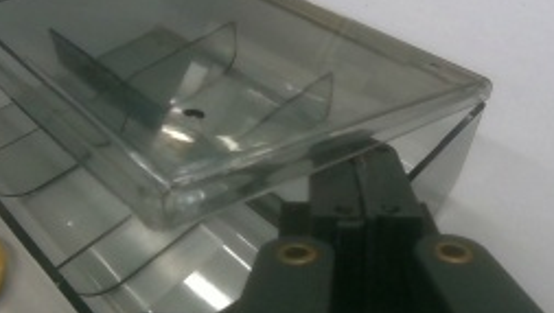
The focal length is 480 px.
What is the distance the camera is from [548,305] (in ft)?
0.479

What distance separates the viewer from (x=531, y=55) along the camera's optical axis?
0.777 feet

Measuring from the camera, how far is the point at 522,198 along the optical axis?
0.574 feet

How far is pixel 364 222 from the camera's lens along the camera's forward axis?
77 millimetres

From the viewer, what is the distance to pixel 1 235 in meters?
0.176

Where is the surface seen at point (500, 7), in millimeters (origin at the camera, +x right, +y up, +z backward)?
(132, 88, -270)

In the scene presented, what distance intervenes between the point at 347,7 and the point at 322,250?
0.764 feet

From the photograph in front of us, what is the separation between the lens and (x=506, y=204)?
0.569 ft

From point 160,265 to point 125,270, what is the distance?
12 millimetres

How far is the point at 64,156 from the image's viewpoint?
200 mm

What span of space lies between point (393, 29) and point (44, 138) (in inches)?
7.13

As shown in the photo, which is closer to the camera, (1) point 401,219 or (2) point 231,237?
(1) point 401,219

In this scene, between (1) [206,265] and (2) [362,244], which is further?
(1) [206,265]

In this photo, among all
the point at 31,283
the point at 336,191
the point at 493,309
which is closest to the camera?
the point at 493,309

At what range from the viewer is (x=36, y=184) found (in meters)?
0.191

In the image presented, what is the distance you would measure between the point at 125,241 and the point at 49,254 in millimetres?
26

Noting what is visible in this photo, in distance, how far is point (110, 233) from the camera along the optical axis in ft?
0.570

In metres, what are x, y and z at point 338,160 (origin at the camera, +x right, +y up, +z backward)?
(0.013, -0.001, -0.098)

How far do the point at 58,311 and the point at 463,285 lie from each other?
5.34 inches

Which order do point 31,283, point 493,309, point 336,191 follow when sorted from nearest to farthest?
point 493,309 < point 336,191 < point 31,283

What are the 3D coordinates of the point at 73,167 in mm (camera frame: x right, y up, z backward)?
(-81, -4, -196)

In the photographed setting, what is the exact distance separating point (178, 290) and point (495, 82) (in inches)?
6.77
